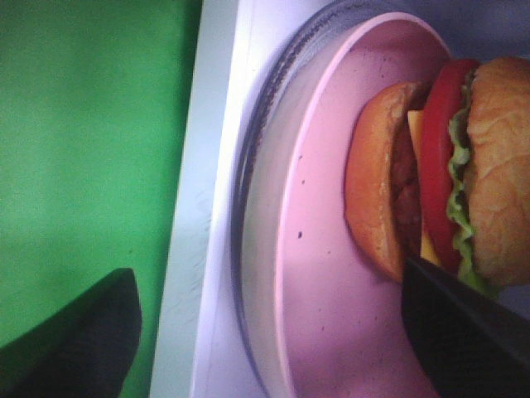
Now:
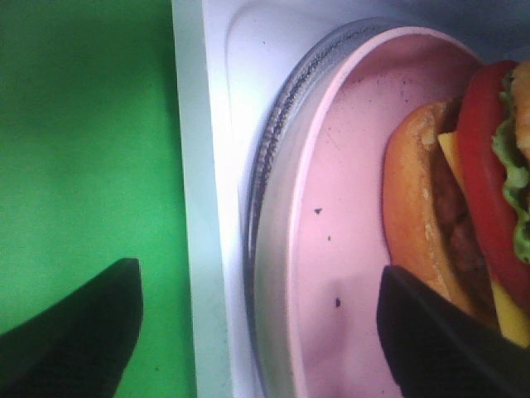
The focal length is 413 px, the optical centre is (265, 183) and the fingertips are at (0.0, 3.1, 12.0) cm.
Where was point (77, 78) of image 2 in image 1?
out of view
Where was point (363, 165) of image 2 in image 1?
[342, 126]
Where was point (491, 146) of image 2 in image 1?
[447, 127]
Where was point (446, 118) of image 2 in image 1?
[414, 98]
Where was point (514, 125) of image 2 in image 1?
[468, 114]
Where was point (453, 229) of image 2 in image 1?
[402, 189]
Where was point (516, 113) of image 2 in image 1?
[471, 104]
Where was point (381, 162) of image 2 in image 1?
[353, 125]
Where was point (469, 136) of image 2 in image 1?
[432, 117]
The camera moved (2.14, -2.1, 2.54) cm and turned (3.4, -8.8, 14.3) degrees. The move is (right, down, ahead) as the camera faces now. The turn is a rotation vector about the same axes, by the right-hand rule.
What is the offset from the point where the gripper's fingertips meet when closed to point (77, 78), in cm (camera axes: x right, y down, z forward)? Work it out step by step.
In image 1: out of view, so can't triangulate
Depth by eye ≈ 15.9 cm
Right of the camera = (x - centre x) * depth / focal length = (77 - 265) * 15.9 / 413 = -7.2 cm
Down from the camera = (y - centre y) * depth / focal length = (78 - 183) * 15.9 / 413 = -4.0 cm
From the fingertips = (right, down, depth) - fingertips = (-7.2, -4.0, 15.9) - (0.0, 3.1, 12.0) = (-7.2, -7.1, 3.9) cm
Between the fingers? no
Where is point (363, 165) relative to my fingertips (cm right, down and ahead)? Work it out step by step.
In image 1: (342, 126)
Lens distortion: small
With the camera's turn undone = (342, 126) rotated by (-3.4, 8.8, -14.3) degrees = (394, 123)
Disparity in y = 123 - 165 = -42 px
Pixels from centre = 123 - 183 = -60 px
Depth = (focal length * move down - pixels from centre * move ahead) / disparity = (413 * (-2.1) - (-60) * 2.54) / (-42) = (-867.3 - (-152.4)) / (-42) = -714.9 / (-42) = 17.0 cm
Right of the camera = (x - centre x) * depth / focal length = (363 - 265) * 17.0 / 413 = 4.0 cm
Down from the camera = (y - centre y) * depth / focal length = (165 - 183) * 17.0 / 413 = -0.7 cm
From the fingertips = (right, down, depth) - fingertips = (4.0, -0.7, 17.0) - (0.0, 3.1, 12.0) = (4.0, -3.8, 5.0) cm
Between the fingers? no
